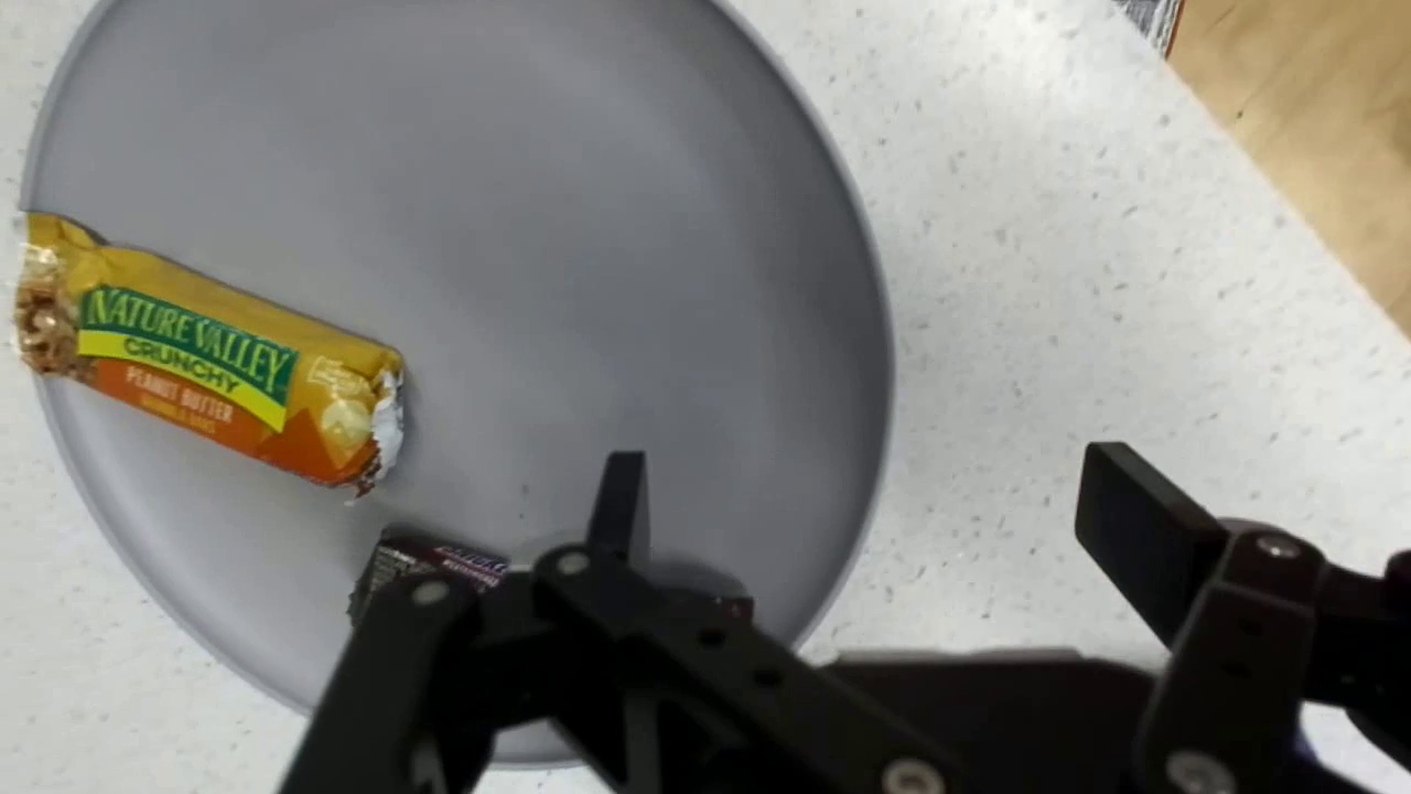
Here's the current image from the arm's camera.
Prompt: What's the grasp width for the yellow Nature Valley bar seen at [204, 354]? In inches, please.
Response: 1.7 inches

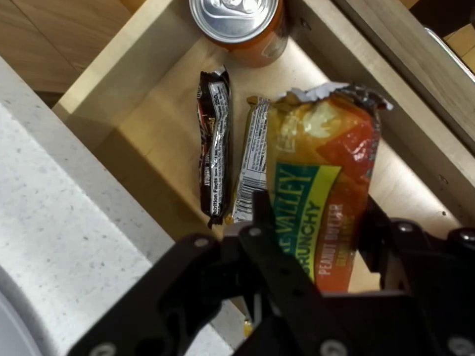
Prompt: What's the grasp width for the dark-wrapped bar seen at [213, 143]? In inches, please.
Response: 1.0 inches

